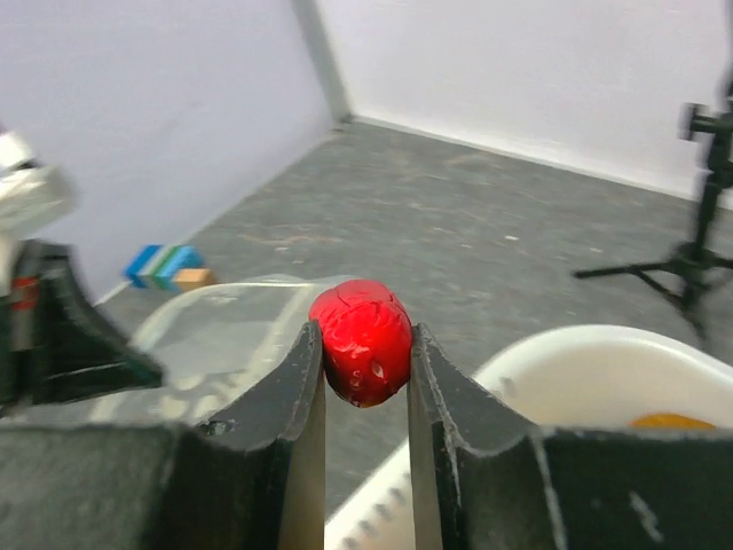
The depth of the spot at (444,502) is 71 mm.
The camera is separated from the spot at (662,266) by 445 mm.
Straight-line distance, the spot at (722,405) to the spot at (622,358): 56 mm.
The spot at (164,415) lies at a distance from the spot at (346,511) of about 203 mm.
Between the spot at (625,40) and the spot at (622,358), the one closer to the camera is the spot at (622,358).
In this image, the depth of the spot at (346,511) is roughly 270 mm.
